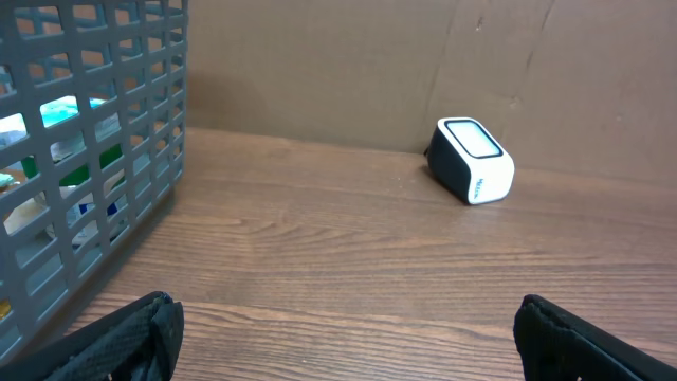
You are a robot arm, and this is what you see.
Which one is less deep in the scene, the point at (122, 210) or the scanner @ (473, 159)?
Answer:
point at (122, 210)
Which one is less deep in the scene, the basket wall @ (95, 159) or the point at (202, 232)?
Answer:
basket wall @ (95, 159)
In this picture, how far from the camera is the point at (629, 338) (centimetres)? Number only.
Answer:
32.1
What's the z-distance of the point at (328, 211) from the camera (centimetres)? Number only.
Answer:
43.9
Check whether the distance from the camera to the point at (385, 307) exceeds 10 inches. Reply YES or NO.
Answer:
YES
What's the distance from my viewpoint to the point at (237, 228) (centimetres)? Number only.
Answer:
38.6
